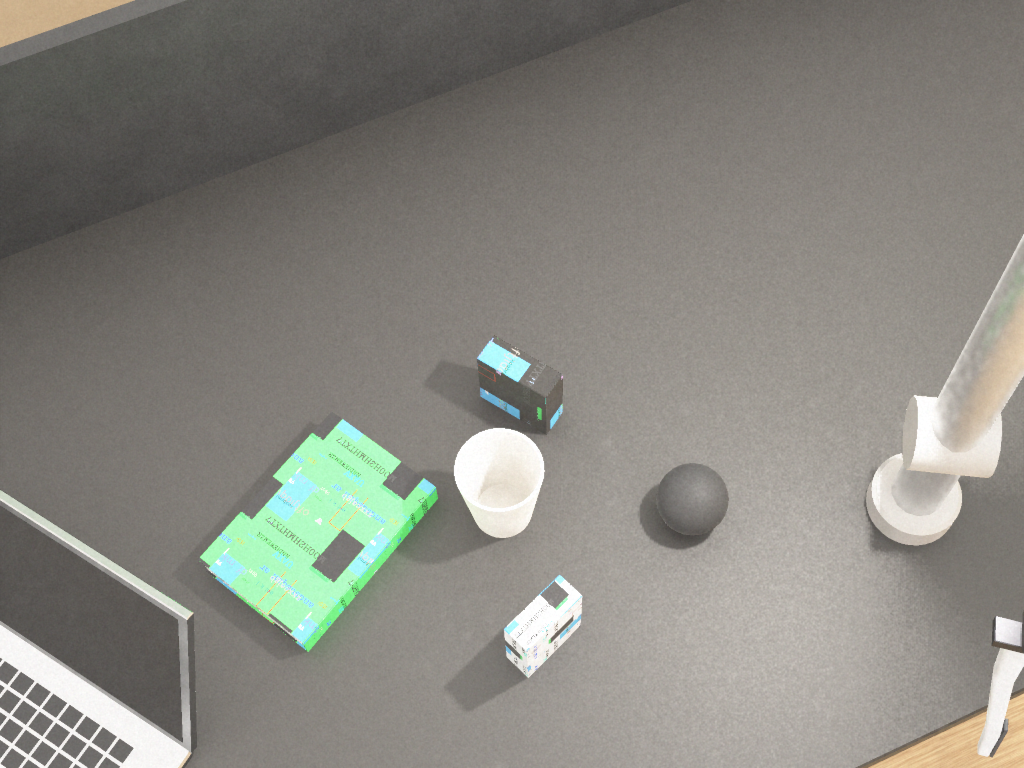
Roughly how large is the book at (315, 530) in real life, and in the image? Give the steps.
Physical size ~ 19.0 cm
Edges: (252, 606), (384, 450)
Size in the image = sqrt((384 - 252)**2 + (606 - 450)**2) = 204 px
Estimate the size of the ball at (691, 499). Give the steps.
Physical size ~ 6.5 cm
Edges: (656, 499), (728, 499)
Size in the image = 728 - 656 = 72 px
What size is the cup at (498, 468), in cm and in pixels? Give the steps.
Physical size ~ 9.7 cm
Edges: (480, 432), (526, 524)
Size in the image = sqrt((526 - 480)**2 + (524 - 432)**2) = 103 px
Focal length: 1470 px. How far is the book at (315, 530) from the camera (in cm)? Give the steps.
Distance = focal length * physical size / size in the image = 1470 * 19.0 / 204 = 136.9 cm
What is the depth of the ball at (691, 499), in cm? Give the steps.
Distance = focal length * physical size / size in the image = 1470 * 6.5 / 72 = 132.7 cm
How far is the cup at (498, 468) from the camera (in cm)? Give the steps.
Distance = focal length * physical size / size in the image = 1470 * 9.7 / 103 = 138.4 cm
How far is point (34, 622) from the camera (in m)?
1.300
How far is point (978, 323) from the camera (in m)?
1.088
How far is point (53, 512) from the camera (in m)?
1.409
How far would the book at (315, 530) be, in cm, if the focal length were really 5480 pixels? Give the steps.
Distance = focal length * physical size / size in the image = 5480 * 19.0 / 204 = 510.4 cm
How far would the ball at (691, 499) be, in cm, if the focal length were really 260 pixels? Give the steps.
Distance = focal length * physical size / size in the image = 260 * 6.5 / 72 = 23.5 cm
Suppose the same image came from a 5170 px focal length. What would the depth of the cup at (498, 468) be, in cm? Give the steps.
Distance = focal length * physical size / size in the image = 5170 * 9.7 / 103 = 486.9 cm
